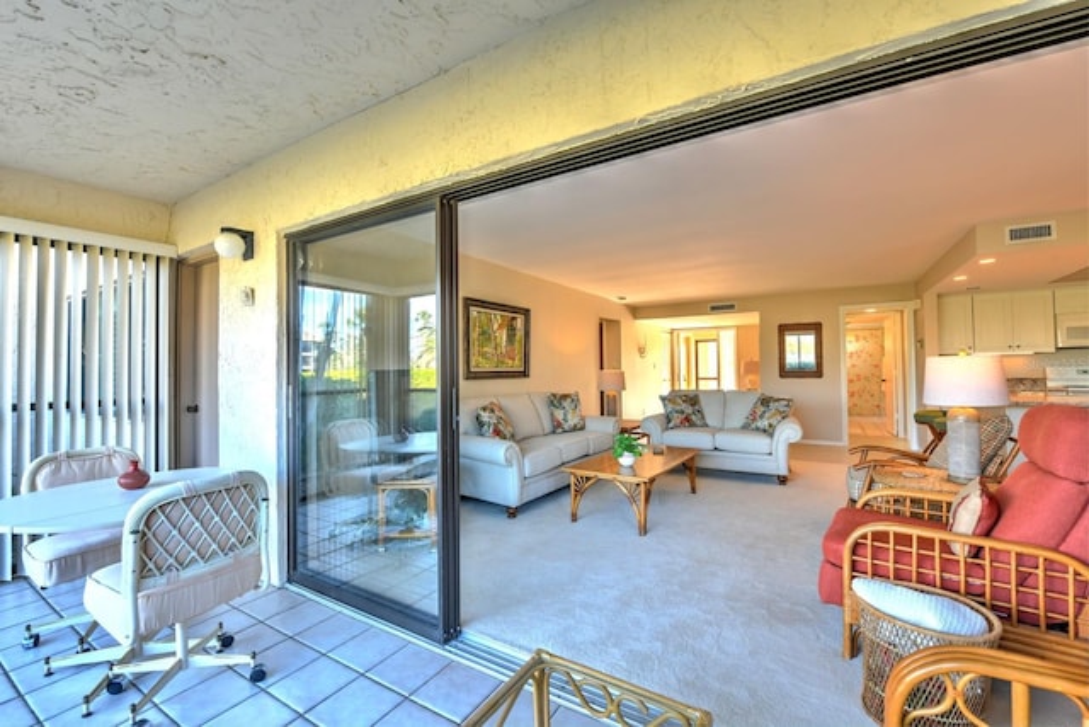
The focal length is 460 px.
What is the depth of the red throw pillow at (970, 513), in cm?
176.9
